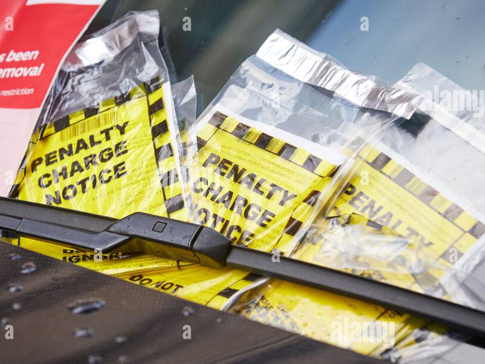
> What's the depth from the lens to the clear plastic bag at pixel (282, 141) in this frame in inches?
19.4
